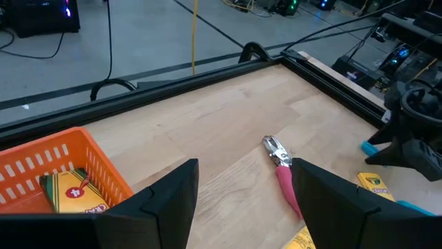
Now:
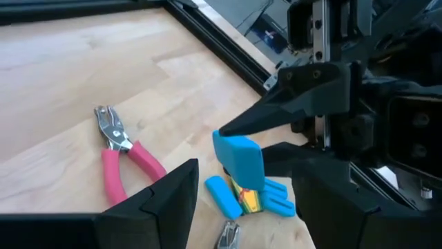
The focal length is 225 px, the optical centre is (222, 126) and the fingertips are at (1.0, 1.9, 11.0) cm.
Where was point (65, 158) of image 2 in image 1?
[254, 171]
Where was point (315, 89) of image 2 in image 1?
out of view
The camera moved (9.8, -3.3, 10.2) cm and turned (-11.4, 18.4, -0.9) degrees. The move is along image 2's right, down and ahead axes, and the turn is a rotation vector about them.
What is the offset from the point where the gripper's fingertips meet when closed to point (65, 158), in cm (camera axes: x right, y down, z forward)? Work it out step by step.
In image 1: (254, 171)
Lens distortion: small
With the camera's turn undone = (254, 171) rotated by (11.4, -18.4, 0.9) degrees = (181, 125)
Parallax in x = 181 - 65 = 116 px
Pixels from centre = 181 - 222 = -41 px
Depth = (focal length × move right - pixels from centre × move ahead) / parallax = (225 × 9.8 - (-41) × 10.2) / 116 = (2205 - (-418.2)) / 116 = 2623.2 / 116 = 22.6 cm
Right of the camera ≈ -16.0 cm
Down from the camera ≈ 3.2 cm
Offset = (right, down, depth) - fingertips = (-16.0, 3.2, 22.6) - (1.0, 1.9, 11.0) = (-17.0, 1.3, 11.6) cm
Would the fingertips close on that exact spot? no
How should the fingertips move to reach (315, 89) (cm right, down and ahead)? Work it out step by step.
In image 1: out of view, so can't triangulate
Estimated depth ≈ 13.6 cm
Right of the camera = (x - centre x) × depth / focal length = (315 - 222) × 13.6 / 225 = 5.6 cm
Down from the camera = (y - centre y) × depth / focal length = (89 - 126) × 13.6 / 225 = -2.2 cm
Offset = (right, down, depth) - fingertips = (5.6, -2.2, 13.6) - (1.0, 1.9, 11.0) = (4.6, -4.1, 2.6) cm
Would the fingertips close on that exact spot? no
